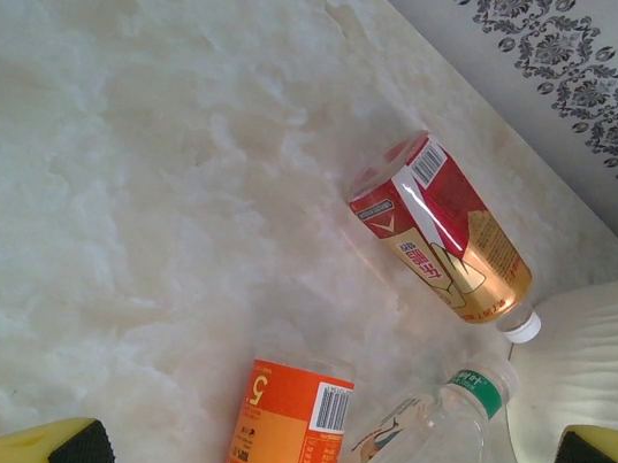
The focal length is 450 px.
If the arm swaps the places of the orange-labelled bottle near (284,448) and the green-capped bottle near (411,460), which way does the orange-labelled bottle near (284,448) travel in the image, right or left?
(A) left
(B) right
B
Which side of the red-and-gold-labelled bottle near (445,241) is its near side to the gripper, left or right, as the camera sees it?
(A) left
(B) right
A
Looking at this photo's reflection in a mirror, which side of the picture is the green-capped bottle near (411,460) on, right or left?
(A) left
(B) right
A
